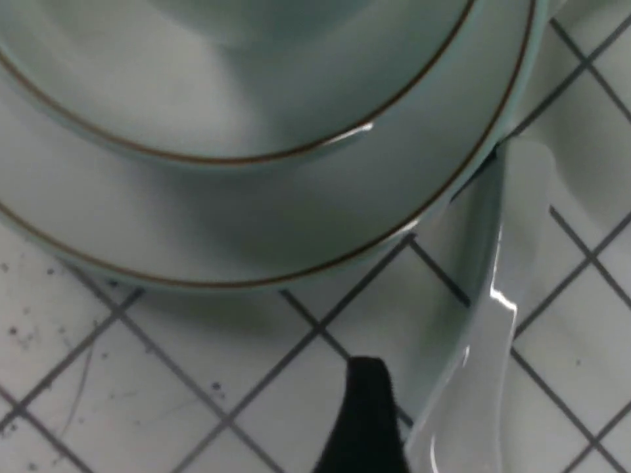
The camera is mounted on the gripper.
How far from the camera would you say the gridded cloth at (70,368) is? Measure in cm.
17.9 cm
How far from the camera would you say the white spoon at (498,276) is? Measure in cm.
19.8 cm
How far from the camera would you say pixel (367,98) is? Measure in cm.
17.9 cm
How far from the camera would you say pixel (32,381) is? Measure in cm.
17.7 cm
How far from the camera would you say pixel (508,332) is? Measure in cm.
19.8 cm
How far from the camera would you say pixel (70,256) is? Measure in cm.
16.7 cm
